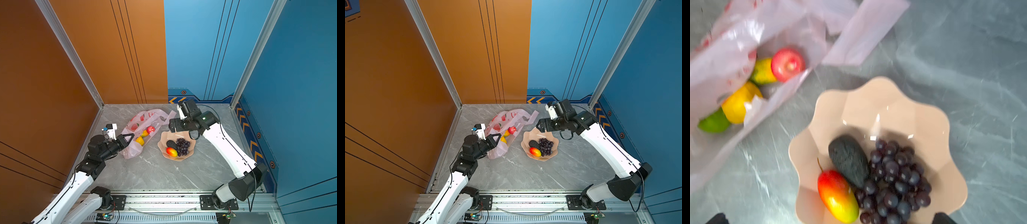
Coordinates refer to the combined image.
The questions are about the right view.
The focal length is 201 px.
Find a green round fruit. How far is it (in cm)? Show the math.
Position in the image: (713, 121)
Edge pixels: (704, 131), (725, 117)
Apparent span = sqrt((725 - 704)^2 + (131 - 117)^2) = 25 px
True span ≈ 5.0 cm
Depth = focal length * true span / apparent span = 201 * 5.0 / 25 = 40.2 cm
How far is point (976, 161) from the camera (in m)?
0.315
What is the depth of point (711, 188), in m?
0.424
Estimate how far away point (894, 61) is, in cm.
37.6
